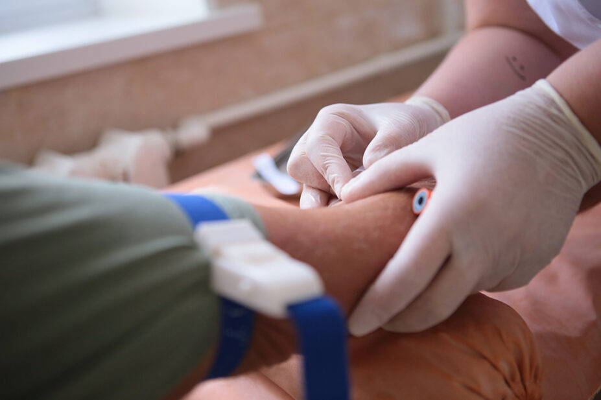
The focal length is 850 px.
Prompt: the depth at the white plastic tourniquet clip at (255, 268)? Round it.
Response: 38 cm

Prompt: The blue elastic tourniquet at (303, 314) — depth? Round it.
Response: 36 cm

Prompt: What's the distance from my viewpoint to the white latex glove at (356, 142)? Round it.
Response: 58 cm

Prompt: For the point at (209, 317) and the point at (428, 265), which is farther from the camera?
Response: The point at (428, 265)

